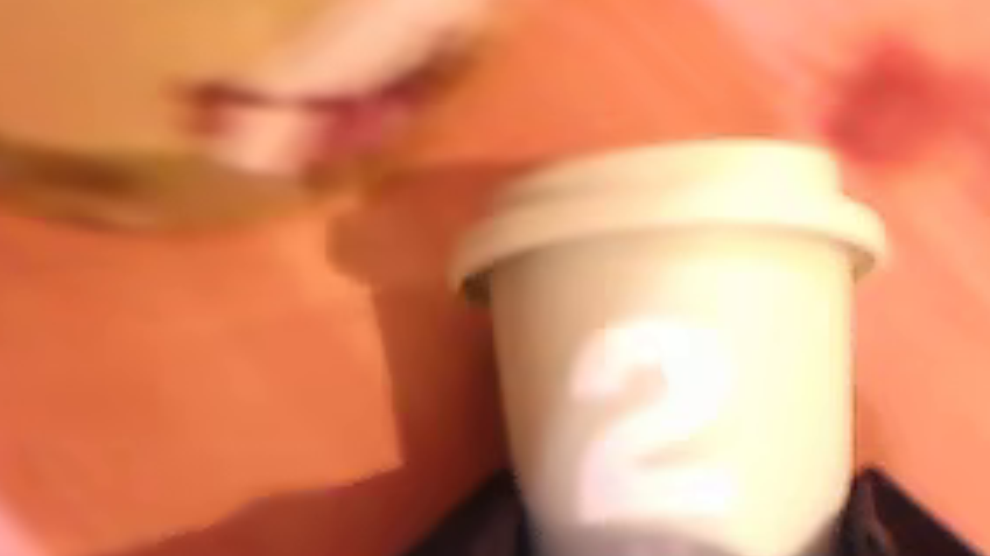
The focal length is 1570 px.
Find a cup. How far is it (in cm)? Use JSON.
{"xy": [662, 284], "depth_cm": 11.5}
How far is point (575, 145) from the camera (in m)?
0.157
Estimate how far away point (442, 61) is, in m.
0.133
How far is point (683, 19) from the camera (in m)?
0.167
